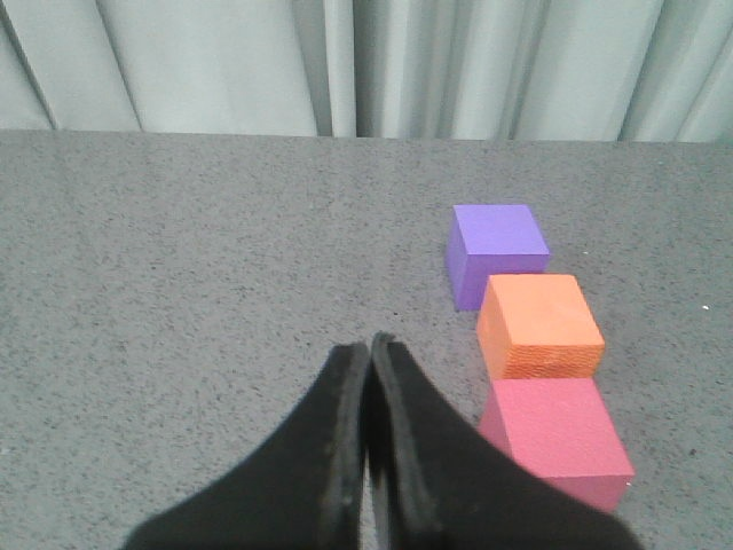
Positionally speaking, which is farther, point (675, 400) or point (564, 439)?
point (675, 400)

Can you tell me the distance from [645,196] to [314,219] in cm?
33.4

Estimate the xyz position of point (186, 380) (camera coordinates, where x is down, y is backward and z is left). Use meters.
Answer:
(0.090, -0.386, 0.124)

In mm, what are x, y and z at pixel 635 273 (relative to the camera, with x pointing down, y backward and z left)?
(20, -483, -229)

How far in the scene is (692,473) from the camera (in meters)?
0.345

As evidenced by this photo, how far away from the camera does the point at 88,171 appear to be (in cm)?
57.2

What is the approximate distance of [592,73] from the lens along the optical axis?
23.80 inches

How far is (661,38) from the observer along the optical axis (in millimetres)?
600

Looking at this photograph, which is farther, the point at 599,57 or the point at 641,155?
the point at 641,155

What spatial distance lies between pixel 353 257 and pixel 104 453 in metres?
0.237

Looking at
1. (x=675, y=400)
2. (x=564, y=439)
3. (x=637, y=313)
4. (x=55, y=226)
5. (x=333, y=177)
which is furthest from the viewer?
(x=333, y=177)

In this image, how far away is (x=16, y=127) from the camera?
0.629m

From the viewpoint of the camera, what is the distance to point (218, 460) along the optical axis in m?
0.344

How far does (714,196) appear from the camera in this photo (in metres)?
0.574

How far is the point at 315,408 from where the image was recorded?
0.085m

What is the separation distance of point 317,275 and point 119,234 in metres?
0.184

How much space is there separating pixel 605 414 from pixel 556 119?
0.423 metres

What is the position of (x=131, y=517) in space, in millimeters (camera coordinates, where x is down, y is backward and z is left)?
(149, -316, 132)

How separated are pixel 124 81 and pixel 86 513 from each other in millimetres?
448

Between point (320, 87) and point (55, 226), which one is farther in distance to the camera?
point (320, 87)

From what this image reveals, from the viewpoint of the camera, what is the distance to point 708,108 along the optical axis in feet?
2.066

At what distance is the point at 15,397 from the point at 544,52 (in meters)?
0.583

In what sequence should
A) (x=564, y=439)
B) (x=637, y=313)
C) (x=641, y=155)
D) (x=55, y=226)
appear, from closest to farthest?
(x=564, y=439), (x=637, y=313), (x=55, y=226), (x=641, y=155)
